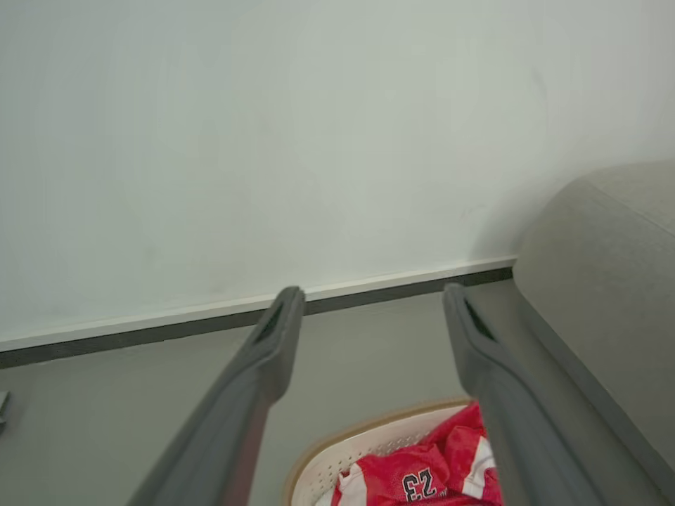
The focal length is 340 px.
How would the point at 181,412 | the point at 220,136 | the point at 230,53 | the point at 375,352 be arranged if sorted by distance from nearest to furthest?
the point at 230,53 → the point at 220,136 → the point at 181,412 → the point at 375,352

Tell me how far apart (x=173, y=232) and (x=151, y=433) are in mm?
310

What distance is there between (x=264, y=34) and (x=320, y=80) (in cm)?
8.6

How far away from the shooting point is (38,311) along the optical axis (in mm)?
584

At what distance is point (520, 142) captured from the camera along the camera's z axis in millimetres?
596

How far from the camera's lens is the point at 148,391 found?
1.920ft

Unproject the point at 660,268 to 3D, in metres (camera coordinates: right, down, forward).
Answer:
(0.390, 0.018, 0.372)

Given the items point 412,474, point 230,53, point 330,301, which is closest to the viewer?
point 412,474

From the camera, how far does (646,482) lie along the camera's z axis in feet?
1.371

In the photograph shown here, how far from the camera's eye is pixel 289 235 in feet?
1.987

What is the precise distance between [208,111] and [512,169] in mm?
523

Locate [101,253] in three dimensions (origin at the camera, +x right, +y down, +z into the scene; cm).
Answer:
(-36.0, 0.1, 55.0)

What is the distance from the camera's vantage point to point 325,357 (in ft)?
2.080

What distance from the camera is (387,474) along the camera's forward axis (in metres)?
0.376

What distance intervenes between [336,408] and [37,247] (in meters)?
0.507

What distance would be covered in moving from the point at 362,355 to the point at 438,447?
0.255 meters

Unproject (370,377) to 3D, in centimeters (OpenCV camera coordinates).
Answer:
(6.0, 22.1, 59.6)

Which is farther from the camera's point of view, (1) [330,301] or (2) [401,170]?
(1) [330,301]

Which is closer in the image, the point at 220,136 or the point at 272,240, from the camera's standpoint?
the point at 220,136

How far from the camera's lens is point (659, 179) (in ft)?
1.454

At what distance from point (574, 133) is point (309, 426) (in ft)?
2.300

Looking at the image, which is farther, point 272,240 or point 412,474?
point 272,240

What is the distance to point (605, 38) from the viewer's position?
0.514m
